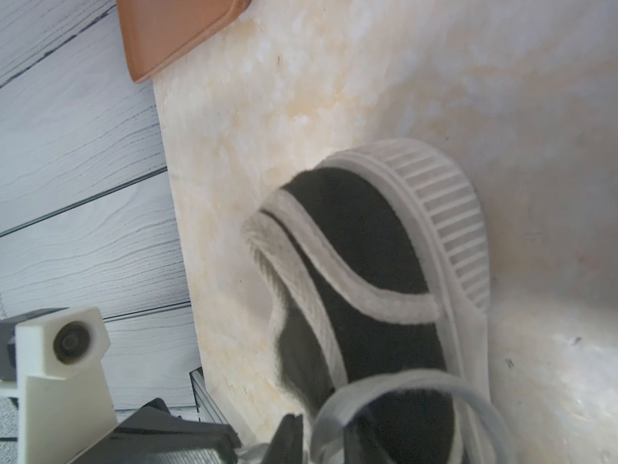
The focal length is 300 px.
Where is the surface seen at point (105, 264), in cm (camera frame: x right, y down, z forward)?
(-32.1, 5.0, 48.9)

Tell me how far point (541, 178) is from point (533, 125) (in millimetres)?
16

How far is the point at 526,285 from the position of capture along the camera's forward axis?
4.11 inches

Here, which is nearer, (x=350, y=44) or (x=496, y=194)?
(x=496, y=194)

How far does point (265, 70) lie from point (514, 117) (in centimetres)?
16.5

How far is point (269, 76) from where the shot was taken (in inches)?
8.29

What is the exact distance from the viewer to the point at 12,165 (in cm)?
41.8

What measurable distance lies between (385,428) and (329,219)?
0.056 metres

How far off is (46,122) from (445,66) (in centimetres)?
51.4

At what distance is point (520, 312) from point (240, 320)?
0.280 m

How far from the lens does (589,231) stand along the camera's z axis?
0.290 ft

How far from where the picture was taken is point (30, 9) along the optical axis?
1.307 feet

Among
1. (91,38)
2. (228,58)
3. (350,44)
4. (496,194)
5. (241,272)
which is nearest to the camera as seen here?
(496,194)

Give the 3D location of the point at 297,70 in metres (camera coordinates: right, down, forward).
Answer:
(-0.007, -0.091, 0.186)

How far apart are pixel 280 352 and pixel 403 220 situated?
2.33 inches

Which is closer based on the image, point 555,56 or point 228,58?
point 555,56

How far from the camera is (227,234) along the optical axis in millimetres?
318

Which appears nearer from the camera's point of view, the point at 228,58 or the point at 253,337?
the point at 228,58

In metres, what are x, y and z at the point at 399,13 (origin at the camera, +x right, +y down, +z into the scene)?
(0.038, -0.085, 0.128)

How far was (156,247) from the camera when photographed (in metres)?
0.516

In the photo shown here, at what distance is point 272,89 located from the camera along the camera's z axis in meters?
0.210

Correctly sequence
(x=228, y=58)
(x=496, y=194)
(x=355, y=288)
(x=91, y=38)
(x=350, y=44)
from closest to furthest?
(x=355, y=288) → (x=496, y=194) → (x=350, y=44) → (x=228, y=58) → (x=91, y=38)

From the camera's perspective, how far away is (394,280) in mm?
85
